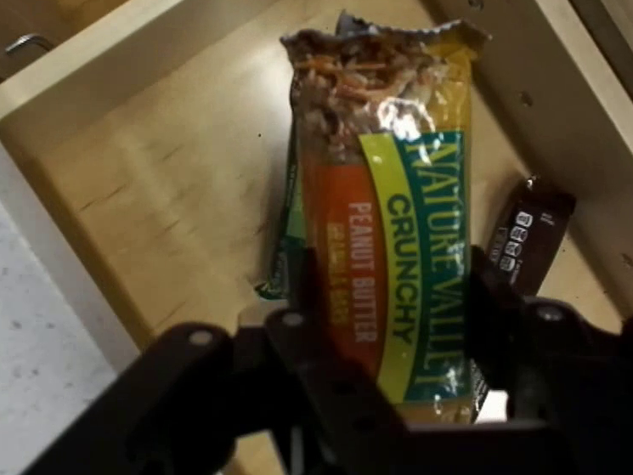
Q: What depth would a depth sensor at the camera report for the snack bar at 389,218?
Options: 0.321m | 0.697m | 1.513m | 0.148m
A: 0.148m
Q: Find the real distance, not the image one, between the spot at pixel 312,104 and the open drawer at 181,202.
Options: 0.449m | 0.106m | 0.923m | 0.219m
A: 0.219m
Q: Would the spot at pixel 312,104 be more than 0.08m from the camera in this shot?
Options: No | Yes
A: Yes
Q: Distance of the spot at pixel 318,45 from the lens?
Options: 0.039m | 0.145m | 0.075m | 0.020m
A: 0.145m
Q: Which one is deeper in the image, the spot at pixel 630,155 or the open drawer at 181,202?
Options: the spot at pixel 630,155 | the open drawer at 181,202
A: the open drawer at 181,202
